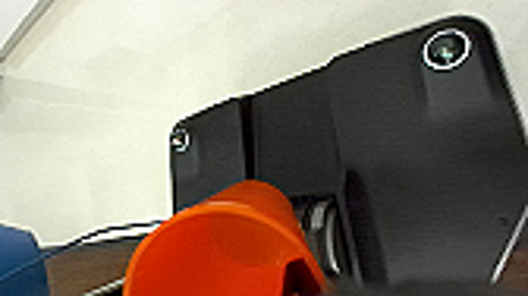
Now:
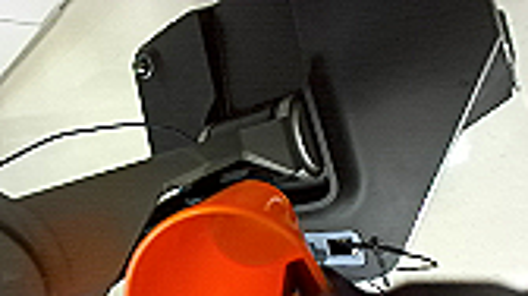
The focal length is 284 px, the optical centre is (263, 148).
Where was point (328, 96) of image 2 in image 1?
[360, 205]
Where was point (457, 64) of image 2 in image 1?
[496, 199]
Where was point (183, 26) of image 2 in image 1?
[224, 110]
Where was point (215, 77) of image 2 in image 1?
[247, 161]
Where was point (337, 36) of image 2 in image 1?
[373, 149]
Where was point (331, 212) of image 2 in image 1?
out of view
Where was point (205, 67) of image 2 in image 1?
[239, 151]
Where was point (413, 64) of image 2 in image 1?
[450, 190]
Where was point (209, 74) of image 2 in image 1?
[241, 158]
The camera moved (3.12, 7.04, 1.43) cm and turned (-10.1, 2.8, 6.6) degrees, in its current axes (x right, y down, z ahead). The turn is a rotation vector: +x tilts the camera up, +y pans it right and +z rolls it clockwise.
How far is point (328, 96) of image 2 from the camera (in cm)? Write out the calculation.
In image 1: (360, 205)
Lens distortion: small
Without the rotation = (360, 205) rotated by (10.1, -2.8, -6.6) degrees = (346, 144)
Parallax in y = 144 - 96 = 48 px
Pixels from centre = 144 - 148 = -4 px
Depth = (focal length * move down - pixels from centre * move ahead) / parallax = (284 * 7.04 - (-4) * 1.43) / 48 = (1999.36 - (-5.72)) / 48 = 2005.08 / 48 = 41.8 cm
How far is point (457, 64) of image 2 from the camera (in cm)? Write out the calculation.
In image 1: (496, 199)
Lens distortion: small
Without the rotation = (496, 199) rotated by (10.1, -2.8, -6.6) degrees = (473, 123)
Parallax in y = 123 - 64 = 59 px
Pixels from centre = 123 - 148 = -25 px
Depth = (focal length * move down - pixels from centre * move ahead) / parallax = (284 * 7.04 - (-25) * 1.43) / 59 = (1999.36 - (-35.75)) / 59 = 2035.11 / 59 = 34.5 cm
